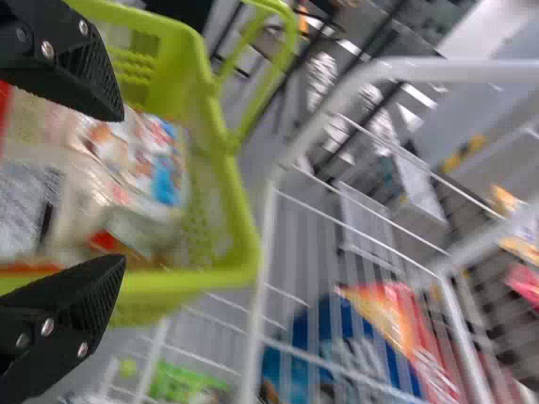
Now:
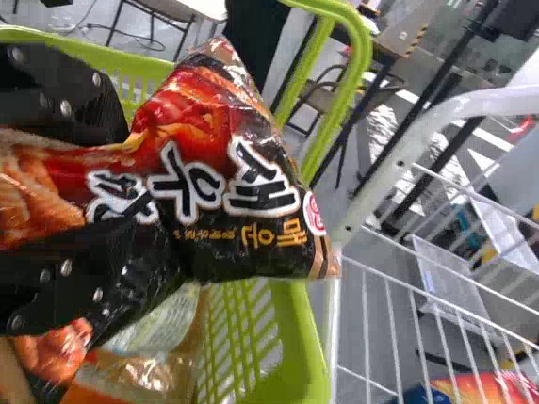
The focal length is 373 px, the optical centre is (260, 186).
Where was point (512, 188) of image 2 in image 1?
[430, 143]
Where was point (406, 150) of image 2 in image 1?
[337, 103]
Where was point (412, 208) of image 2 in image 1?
[343, 157]
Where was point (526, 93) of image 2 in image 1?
[432, 65]
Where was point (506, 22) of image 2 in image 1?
out of view
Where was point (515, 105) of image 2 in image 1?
[424, 74]
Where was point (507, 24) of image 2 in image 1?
out of view
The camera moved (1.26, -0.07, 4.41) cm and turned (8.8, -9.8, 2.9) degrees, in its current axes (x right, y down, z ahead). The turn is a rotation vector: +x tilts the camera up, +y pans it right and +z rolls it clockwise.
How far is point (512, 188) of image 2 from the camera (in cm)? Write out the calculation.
Same point in image 1: (430, 143)
Lens distortion: small
With the camera's turn undone = (430, 143) rotated by (-8.8, 9.8, -2.9) degrees = (511, 188)
Disparity in x = 511 - 512 = -1 px, too small to triangulate
Depth by eye ~ 209.2 cm
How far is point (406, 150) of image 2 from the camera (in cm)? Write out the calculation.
Same point in image 1: (337, 103)
Lens distortion: small
With the camera's turn undone = (337, 103) rotated by (-8.8, 9.8, -2.9) degrees = (401, 154)
Disparity in x = 401 - 406 = -5 px, too small to triangulate
Depth by eye ~ 27.8 cm
